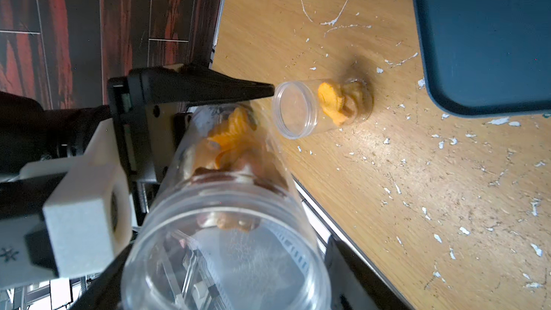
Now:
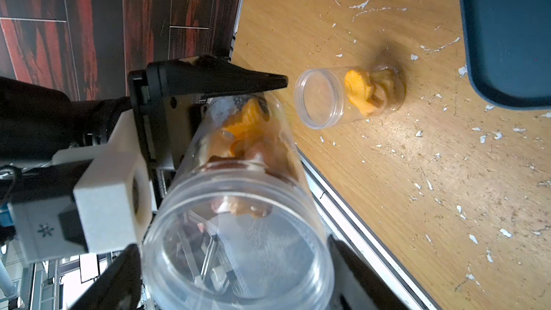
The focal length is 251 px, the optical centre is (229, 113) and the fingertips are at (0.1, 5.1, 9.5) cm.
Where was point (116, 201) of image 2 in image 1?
[92, 218]
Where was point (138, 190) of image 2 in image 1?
[117, 205]
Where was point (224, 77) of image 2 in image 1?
[209, 85]
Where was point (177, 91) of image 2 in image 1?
[161, 99]
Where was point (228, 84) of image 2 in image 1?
[214, 92]
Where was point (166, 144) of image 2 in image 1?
[148, 155]
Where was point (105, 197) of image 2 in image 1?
[79, 214]
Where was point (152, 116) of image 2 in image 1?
[134, 125]
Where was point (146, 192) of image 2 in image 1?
[125, 207]
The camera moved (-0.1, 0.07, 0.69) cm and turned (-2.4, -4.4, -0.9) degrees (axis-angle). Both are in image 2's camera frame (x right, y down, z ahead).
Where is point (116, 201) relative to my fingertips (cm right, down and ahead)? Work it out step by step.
Match in image 1: (92, 218)
Lens distortion: small
Without the rotation = (92, 218) rotated by (2.4, 4.4, 0.9) degrees = (117, 200)
Parallax in x = 117 - 116 = 1 px, too small to triangulate
Depth by eye ≈ 9.1 cm
Right of the camera ≈ -4.1 cm
Down from the camera ≈ 3.0 cm
Offset = (right, down, depth) - fingertips = (-4.1, 3.0, 9.1) - (0.1, 5.1, 9.5) = (-4.2, -2.1, -0.4) cm
Between the fingers? no
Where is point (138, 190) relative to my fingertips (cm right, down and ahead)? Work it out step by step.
Match in image 1: (117, 205)
Lens distortion: small
Without the rotation = (117, 205) rotated by (2.4, 4.4, 0.9) degrees = (139, 189)
Parallax in x = 139 - 138 = 1 px, too small to triangulate
Depth by eye ≈ 10.7 cm
Right of the camera ≈ -3.9 cm
Down from the camera ≈ 3.1 cm
Offset = (right, down, depth) - fingertips = (-3.9, 3.1, 10.7) - (0.1, 5.1, 9.5) = (-4.0, -2.0, 1.2) cm
Between the fingers? no
